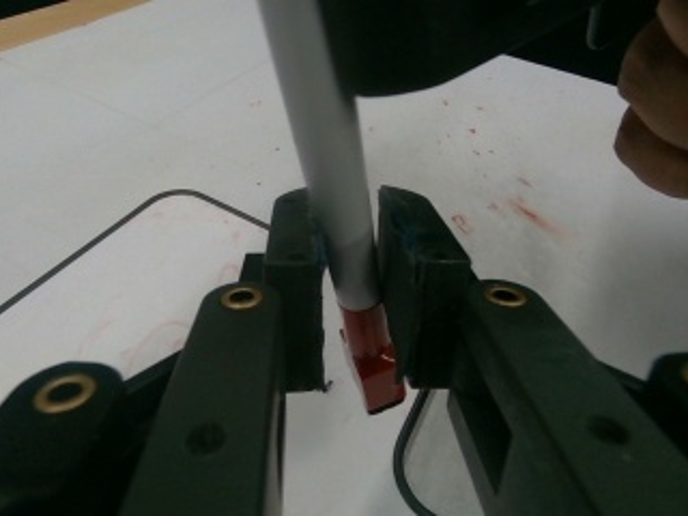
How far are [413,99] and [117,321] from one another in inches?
10.46

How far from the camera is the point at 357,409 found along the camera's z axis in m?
0.172

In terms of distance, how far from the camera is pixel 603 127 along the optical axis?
358 mm

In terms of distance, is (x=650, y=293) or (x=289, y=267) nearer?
(x=289, y=267)

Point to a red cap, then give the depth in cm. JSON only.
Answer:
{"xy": [373, 360], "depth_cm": 10.4}

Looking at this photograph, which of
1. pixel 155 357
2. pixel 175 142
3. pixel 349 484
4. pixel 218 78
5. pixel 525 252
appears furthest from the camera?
pixel 218 78

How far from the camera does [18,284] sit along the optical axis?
0.192 m

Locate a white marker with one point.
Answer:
[330,162]

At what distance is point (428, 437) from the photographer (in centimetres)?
17.1

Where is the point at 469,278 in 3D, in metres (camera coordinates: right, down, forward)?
(0.021, 0.003, 0.081)

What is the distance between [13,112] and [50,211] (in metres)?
0.104

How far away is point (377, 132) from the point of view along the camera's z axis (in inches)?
12.39

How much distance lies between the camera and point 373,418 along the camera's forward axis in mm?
170

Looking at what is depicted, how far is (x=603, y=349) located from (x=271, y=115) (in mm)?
237

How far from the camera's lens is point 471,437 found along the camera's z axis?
0.247ft

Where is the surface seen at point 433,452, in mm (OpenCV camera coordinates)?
(31, 69, 167)

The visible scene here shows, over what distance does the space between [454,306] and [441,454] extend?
0.348ft

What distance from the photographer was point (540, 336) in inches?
2.68

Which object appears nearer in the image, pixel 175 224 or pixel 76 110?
pixel 175 224
